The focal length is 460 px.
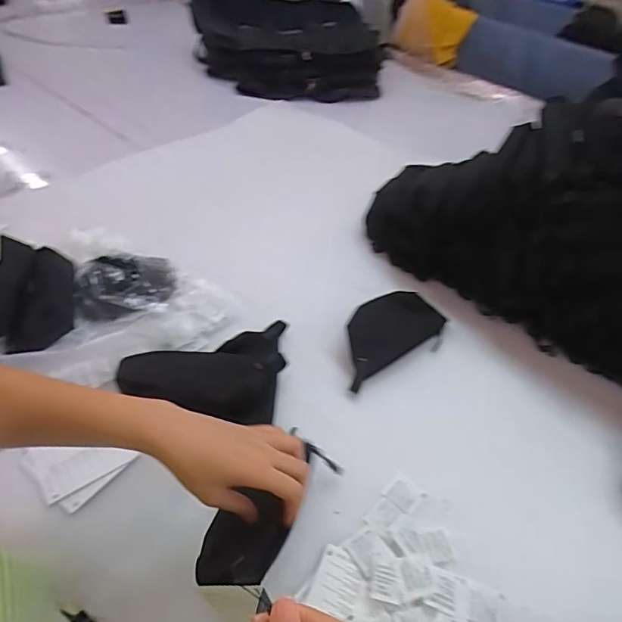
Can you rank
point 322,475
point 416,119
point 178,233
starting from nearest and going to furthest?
point 322,475 < point 178,233 < point 416,119

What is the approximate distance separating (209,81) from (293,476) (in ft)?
4.79

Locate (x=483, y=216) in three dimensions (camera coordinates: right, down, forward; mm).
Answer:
(270, -148, 721)

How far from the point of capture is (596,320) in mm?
682

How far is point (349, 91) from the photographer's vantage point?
4.707 feet

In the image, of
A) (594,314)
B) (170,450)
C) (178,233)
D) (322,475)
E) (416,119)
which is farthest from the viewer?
(416,119)

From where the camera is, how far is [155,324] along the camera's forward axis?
649mm

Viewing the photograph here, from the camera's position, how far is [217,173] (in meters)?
1.09

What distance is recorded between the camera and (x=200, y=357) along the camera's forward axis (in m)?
0.61

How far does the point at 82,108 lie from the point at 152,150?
0.957ft

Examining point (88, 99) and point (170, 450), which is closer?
point (170, 450)

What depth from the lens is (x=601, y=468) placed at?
57.5 cm

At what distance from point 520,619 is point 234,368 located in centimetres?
41.2

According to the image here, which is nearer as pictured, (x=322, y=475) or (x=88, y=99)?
(x=322, y=475)

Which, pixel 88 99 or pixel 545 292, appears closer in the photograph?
pixel 545 292

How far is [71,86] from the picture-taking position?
1.27 meters

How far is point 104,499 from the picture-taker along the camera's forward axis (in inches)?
19.99

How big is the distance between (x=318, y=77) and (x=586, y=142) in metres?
0.98

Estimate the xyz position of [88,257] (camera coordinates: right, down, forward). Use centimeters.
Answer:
(-35.0, -8.4, 72.4)

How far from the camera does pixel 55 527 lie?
48.2 centimetres

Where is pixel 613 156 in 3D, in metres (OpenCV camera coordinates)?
(0.372, -0.190, 0.566)

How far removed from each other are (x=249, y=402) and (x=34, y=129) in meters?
1.07

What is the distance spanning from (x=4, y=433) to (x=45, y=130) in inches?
42.94
